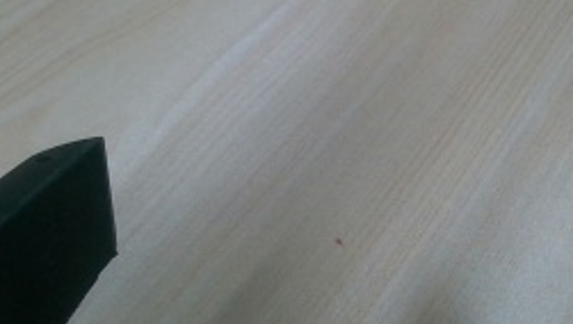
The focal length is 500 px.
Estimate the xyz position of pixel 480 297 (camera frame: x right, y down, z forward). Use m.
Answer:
(0.051, 0.036, 0.132)

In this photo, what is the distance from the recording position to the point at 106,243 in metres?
0.090

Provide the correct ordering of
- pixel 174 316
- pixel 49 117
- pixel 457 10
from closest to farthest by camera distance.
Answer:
pixel 174 316, pixel 49 117, pixel 457 10

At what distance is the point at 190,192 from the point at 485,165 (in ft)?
0.286

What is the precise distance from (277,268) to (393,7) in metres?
0.101

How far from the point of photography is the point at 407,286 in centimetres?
13.2

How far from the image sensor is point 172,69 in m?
0.159

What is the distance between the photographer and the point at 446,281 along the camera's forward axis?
0.133 m

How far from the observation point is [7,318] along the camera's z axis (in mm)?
65

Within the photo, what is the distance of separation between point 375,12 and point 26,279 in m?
0.140

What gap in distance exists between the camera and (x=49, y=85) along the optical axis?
156mm

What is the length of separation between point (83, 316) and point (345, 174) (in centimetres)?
7.8

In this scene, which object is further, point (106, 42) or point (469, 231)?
point (106, 42)

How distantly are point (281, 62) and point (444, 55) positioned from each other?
0.181 feet

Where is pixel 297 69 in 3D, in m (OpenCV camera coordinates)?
(0.004, -0.030, 0.160)

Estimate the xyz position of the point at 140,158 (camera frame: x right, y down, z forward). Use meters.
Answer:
(-0.042, -0.001, 0.146)

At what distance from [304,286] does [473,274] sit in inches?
1.80

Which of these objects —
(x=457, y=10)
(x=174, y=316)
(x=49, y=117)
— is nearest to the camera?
(x=174, y=316)

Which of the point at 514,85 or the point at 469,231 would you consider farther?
the point at 514,85

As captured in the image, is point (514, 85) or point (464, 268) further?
point (514, 85)

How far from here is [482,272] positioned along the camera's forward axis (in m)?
0.134

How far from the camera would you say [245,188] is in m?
0.143

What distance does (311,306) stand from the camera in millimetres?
130
